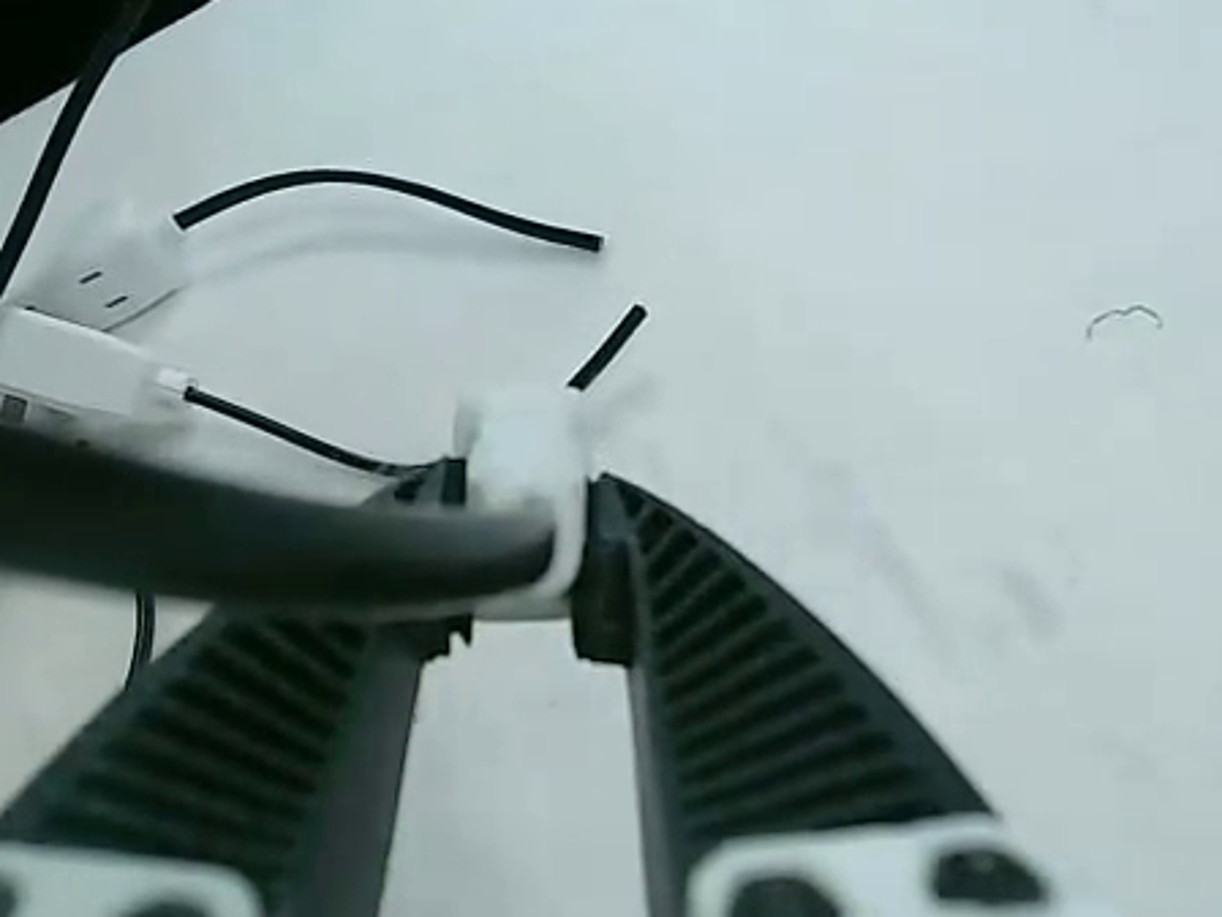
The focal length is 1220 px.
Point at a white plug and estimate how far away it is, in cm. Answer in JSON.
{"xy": [115, 265], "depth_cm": 33.5}
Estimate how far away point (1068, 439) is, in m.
0.241
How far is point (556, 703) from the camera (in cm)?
24.5
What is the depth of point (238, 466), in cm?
31.0
